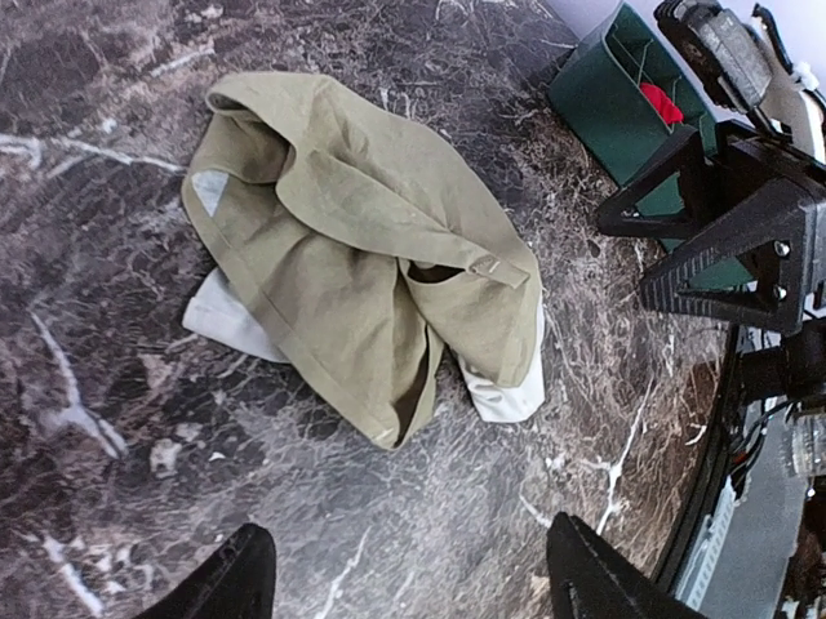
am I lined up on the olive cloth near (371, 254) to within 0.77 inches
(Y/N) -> N.
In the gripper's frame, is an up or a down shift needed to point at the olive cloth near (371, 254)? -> Up.
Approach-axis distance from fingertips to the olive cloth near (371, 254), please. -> 12.6 centimetres.
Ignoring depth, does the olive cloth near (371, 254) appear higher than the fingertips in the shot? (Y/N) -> Y.
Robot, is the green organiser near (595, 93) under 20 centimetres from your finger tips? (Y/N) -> N.
